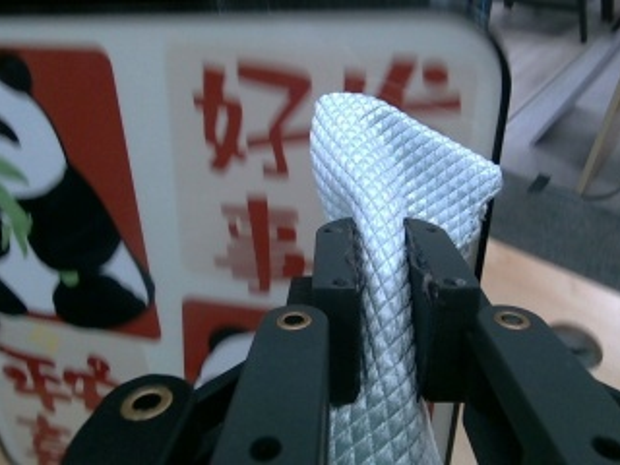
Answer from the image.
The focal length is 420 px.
the folded white cloth located at <390, 194> camera depth	9.1 cm.
the spot at pixel <595, 22> vs the spot at pixel <247, 80> nearer	The spot at pixel <247, 80>.
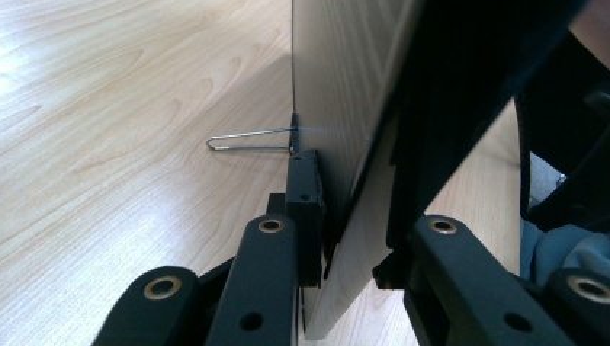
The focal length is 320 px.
the spot at pixel <37, 64> camera depth	24.1 cm.
the board located at <346, 86> vs the spot at pixel <76, 150> nearer	The board located at <346, 86>.
